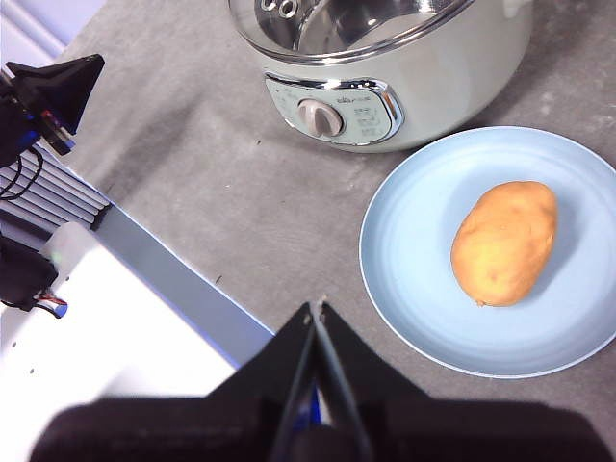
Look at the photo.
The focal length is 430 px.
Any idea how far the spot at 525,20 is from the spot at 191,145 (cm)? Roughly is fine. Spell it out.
thirty-seven centimetres
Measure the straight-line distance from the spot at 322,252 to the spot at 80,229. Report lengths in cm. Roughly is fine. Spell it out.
thirty-four centimetres
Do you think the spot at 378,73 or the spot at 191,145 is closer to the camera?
the spot at 378,73
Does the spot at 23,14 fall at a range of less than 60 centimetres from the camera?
no
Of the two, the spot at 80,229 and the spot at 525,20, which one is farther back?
the spot at 80,229
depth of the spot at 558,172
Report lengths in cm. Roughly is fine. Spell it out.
thirty-four centimetres
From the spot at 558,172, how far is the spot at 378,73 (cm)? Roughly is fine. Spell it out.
seventeen centimetres
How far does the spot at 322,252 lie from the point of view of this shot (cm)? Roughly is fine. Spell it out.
forty centimetres
